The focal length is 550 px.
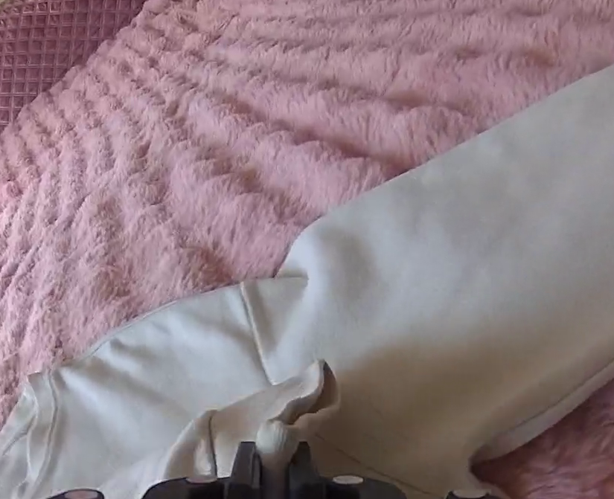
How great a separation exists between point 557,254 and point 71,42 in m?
1.737

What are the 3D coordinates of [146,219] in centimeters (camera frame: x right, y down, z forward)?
(-15.3, -3.1, 51.8)

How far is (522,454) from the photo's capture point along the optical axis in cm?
15.8

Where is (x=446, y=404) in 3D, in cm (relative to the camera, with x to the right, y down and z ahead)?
(4.9, 5.3, 18.5)

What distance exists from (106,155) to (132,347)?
667mm

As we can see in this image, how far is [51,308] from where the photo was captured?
484mm

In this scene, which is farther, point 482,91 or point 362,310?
point 482,91

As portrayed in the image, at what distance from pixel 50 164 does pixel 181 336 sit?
107.2 cm

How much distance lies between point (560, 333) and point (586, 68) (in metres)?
0.192

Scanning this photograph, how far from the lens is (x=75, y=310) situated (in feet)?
1.475

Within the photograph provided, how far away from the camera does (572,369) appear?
16.5 cm

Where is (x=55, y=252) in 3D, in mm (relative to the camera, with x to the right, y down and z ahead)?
(-301, -3, 621)

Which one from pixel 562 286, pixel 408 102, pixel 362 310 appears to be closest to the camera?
pixel 562 286

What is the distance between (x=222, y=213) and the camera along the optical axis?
0.428 meters

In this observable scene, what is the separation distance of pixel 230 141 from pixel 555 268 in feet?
1.383

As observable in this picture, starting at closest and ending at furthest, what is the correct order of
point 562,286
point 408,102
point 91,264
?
point 562,286 → point 408,102 → point 91,264

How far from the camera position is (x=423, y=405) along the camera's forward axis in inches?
7.44

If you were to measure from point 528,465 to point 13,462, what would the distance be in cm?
33.6

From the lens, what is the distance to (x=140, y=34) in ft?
4.500

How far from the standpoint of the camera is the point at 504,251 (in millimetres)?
224

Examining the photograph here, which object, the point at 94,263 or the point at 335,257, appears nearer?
the point at 335,257

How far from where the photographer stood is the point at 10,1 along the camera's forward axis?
5.016ft

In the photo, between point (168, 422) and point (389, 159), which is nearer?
point (168, 422)
